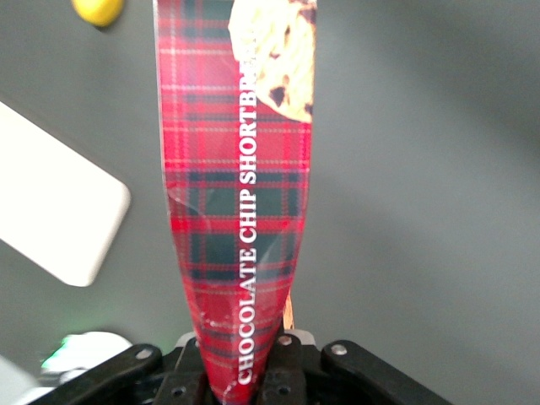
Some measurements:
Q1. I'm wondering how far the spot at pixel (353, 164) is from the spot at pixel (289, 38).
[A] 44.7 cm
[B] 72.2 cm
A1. A

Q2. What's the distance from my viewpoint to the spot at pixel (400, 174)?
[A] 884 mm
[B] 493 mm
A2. B

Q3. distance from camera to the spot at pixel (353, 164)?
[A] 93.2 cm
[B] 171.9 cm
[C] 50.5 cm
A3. C

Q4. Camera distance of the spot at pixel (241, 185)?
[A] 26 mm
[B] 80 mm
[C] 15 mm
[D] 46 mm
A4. B

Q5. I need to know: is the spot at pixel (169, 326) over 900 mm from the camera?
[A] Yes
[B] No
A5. B

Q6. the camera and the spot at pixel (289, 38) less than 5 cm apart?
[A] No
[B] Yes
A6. A

